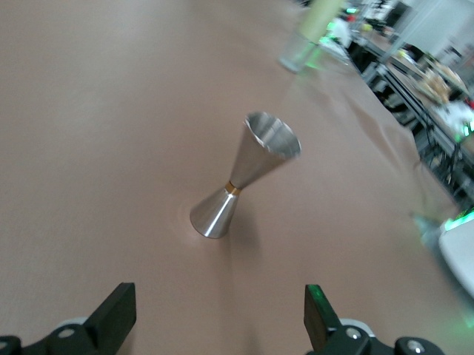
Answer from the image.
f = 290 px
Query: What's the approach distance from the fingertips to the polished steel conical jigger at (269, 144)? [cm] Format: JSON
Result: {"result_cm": 6.0}
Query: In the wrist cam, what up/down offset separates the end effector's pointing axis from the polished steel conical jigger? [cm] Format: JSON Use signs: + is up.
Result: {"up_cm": 8.5}
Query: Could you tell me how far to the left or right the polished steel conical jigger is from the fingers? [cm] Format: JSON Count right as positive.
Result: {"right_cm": 3.2}
